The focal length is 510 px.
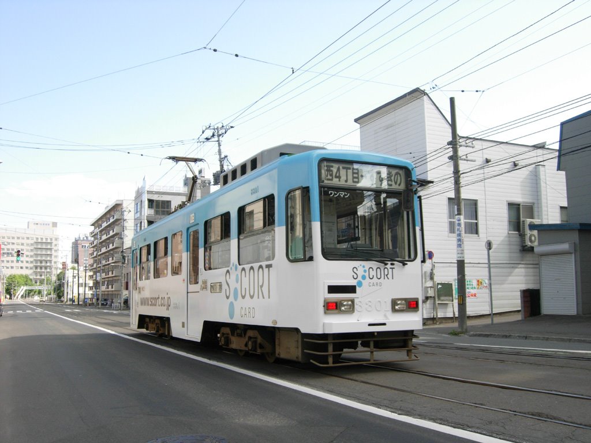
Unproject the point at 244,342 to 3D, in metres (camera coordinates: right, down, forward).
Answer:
(-0.94, 2.24, 9.48)

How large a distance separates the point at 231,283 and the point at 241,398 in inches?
128

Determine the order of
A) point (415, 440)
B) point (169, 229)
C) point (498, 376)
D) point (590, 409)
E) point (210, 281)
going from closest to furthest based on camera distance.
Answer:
point (415, 440), point (590, 409), point (498, 376), point (210, 281), point (169, 229)

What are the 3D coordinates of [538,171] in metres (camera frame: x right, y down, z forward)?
(12.44, -2.59, 26.31)

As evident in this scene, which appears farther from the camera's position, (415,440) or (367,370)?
(367,370)

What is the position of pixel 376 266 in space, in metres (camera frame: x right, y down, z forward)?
(1.23, 0.68, 7.82)

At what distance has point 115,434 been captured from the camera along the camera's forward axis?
5.21 m

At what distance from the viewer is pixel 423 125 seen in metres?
23.2

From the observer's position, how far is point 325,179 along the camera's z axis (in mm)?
7660

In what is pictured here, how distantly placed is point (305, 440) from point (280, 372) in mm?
3671

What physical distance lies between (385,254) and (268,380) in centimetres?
262

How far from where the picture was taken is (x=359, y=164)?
8000 millimetres

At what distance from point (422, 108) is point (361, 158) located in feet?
54.3

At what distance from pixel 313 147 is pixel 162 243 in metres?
6.63

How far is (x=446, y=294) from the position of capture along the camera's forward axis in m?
22.9

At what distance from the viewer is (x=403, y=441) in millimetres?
4586

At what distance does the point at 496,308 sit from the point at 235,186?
18.6m

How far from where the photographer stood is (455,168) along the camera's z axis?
57.7ft

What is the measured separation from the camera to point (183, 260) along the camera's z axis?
485 inches

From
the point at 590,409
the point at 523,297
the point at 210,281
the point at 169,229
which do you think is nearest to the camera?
the point at 590,409

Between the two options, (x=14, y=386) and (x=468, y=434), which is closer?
(x=468, y=434)

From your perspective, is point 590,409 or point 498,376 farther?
point 498,376

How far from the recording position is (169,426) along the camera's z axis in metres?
5.40
